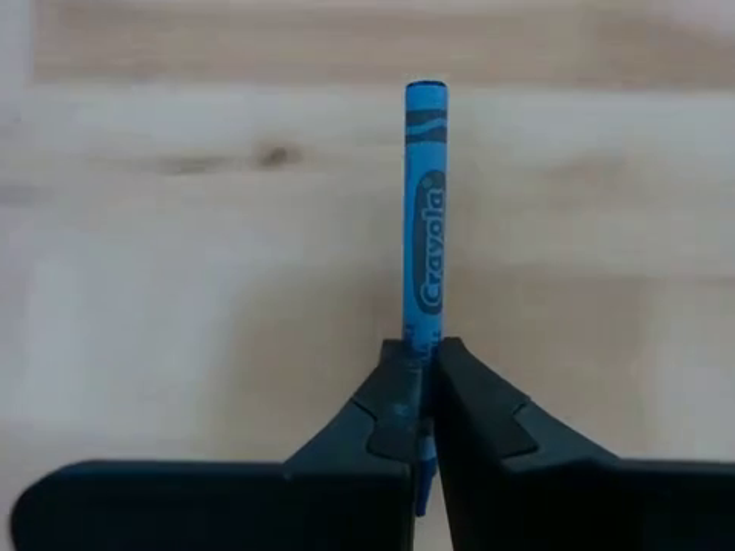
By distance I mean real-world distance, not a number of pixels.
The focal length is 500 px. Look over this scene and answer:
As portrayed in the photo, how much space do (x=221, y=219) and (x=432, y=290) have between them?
2.27 inches

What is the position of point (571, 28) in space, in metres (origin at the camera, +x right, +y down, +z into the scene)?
(0.048, -0.058, 0.115)

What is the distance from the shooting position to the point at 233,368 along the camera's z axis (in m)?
0.123

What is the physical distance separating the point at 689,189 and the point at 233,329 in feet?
0.373

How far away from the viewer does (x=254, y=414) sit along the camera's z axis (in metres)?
0.122

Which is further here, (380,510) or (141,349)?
(141,349)

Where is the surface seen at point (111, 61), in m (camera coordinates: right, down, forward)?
(-0.064, -0.053, 0.124)

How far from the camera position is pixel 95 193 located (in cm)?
12.5

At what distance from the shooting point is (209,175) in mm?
123

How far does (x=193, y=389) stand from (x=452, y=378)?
0.233 ft

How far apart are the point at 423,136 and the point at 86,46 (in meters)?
0.092

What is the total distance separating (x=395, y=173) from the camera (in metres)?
0.119

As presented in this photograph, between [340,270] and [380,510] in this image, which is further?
[340,270]

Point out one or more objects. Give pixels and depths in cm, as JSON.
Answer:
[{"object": "blue crayon", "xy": [426, 201], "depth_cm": 9.4}]

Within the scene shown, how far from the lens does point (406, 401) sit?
74mm

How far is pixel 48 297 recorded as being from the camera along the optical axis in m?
0.126

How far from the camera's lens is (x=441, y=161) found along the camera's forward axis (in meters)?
0.094
